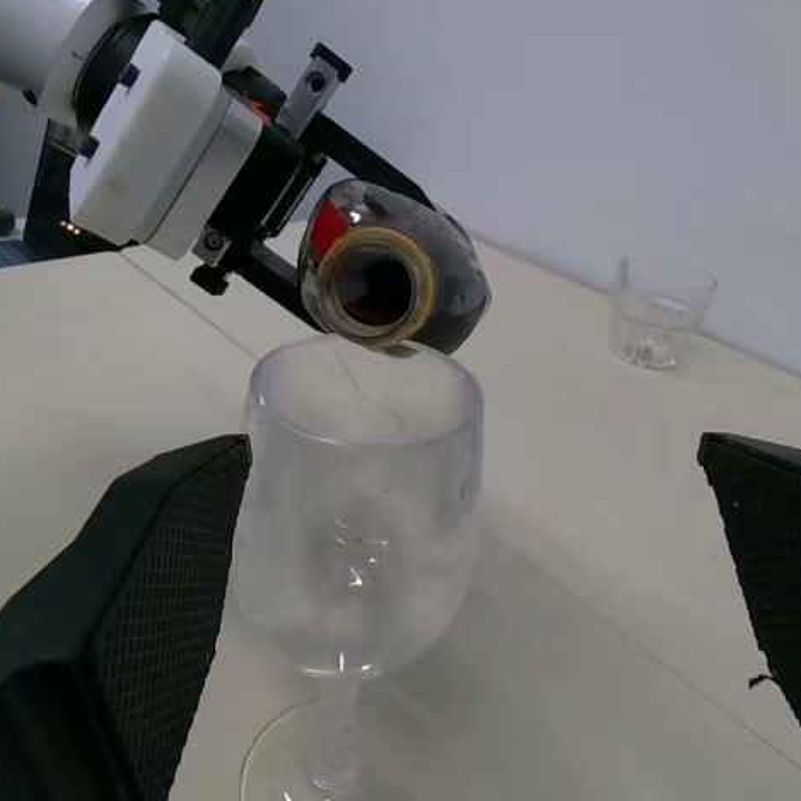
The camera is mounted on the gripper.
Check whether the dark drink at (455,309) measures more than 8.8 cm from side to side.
No
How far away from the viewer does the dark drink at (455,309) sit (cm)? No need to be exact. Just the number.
18
